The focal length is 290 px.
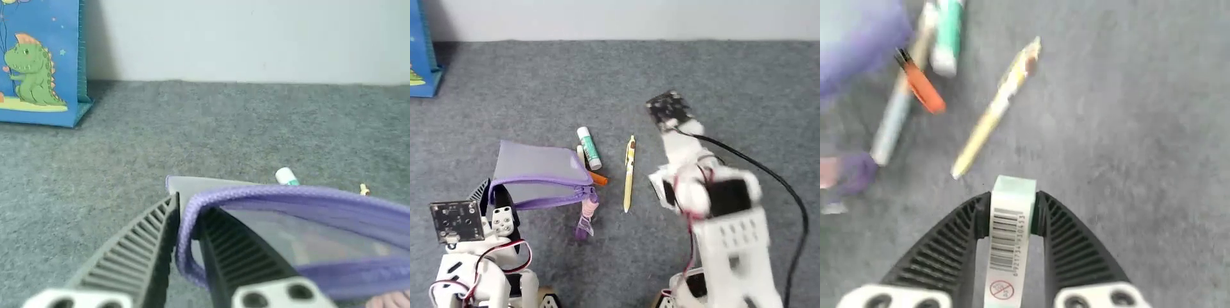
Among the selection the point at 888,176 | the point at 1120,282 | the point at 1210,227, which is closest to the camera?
the point at 1120,282

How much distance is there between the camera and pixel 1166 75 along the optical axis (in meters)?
0.296

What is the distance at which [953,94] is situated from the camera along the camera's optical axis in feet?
0.876

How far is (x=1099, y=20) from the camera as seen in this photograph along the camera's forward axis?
292mm

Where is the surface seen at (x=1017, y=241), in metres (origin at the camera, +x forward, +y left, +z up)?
(0.124, 0.006, -0.037)

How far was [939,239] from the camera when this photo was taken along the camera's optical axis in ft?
0.321

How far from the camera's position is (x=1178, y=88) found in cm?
29.6

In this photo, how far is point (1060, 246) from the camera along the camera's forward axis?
9.8 centimetres

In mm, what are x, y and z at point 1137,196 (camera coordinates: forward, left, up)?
(280, -103, -41)

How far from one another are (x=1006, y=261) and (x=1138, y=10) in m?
0.286

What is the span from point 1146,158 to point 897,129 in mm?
234

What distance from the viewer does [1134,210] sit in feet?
0.912

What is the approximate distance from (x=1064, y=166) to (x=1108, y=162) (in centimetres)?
4.3

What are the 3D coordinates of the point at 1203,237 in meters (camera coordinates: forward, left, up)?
(0.283, -0.168, -0.081)

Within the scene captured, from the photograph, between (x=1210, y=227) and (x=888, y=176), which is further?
(x=1210, y=227)

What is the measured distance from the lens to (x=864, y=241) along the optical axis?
246 millimetres

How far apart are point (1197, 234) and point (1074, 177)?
0.134 meters

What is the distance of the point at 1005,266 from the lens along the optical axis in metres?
0.129

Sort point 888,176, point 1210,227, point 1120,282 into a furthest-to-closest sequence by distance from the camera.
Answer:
point 1210,227, point 888,176, point 1120,282

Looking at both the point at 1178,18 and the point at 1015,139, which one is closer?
the point at 1015,139

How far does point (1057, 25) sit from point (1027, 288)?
9.79 inches

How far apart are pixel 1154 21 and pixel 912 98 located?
0.830 ft
